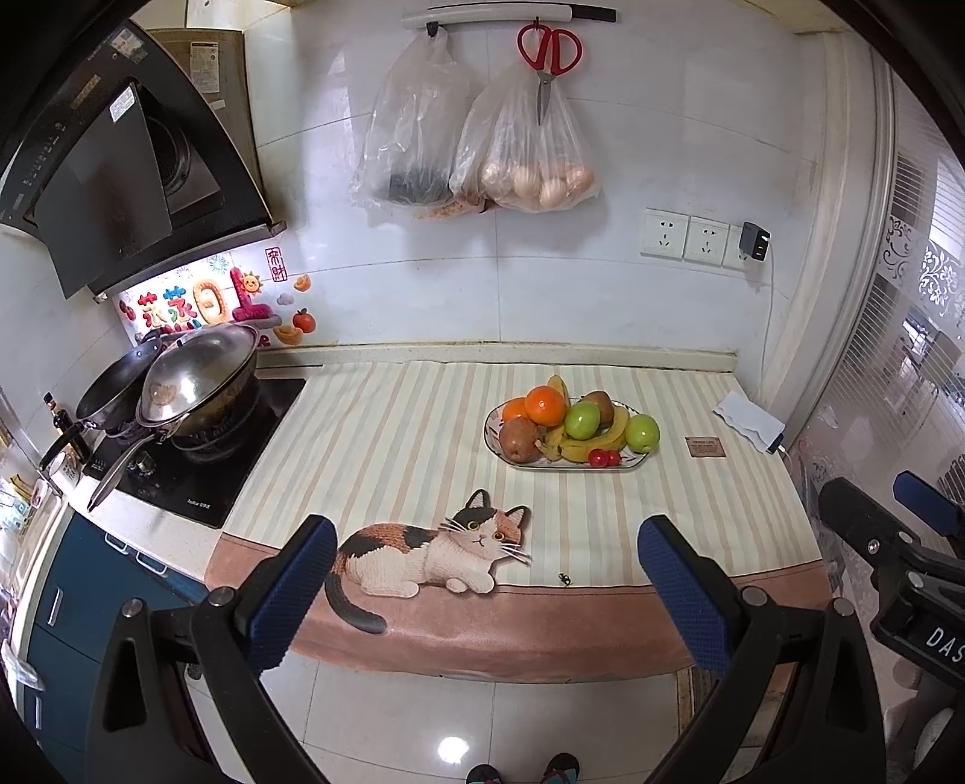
Q: Is the big orange located at (544, 404) small enough across to fit a 3 cm opening? True or false?
A: False
Q: How far away does the oval plate sit from the point where this was shot?
A: 60.0 cm
Q: how far apart the steel lid located at (205, 357) and the big orange located at (544, 404)
A: 61.9 cm
Q: distance camera the big orange located at (544, 404)
A: 54.4 cm
